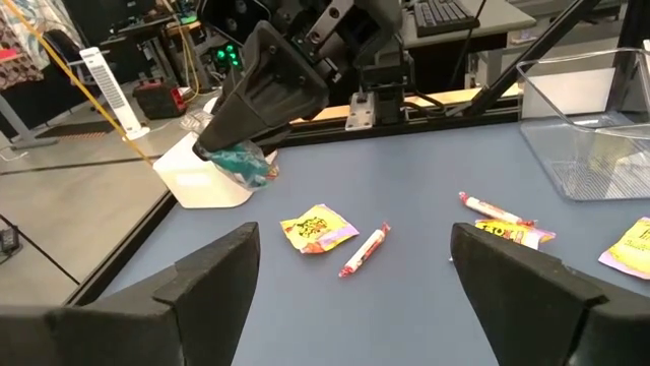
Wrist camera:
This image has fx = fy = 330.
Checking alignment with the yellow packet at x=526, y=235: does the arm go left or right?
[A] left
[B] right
[B] right

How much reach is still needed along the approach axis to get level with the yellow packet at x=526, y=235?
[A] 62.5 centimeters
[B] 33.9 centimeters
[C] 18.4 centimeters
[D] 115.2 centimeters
[C] 18.4 centimeters

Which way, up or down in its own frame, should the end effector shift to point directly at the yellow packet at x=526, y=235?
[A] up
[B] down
[B] down

